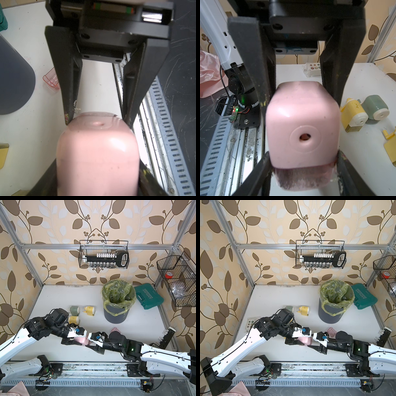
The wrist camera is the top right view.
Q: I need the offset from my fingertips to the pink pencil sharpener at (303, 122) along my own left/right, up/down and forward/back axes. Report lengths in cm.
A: left 0.2 centimeters, up 4.2 centimeters, back 0.6 centimeters
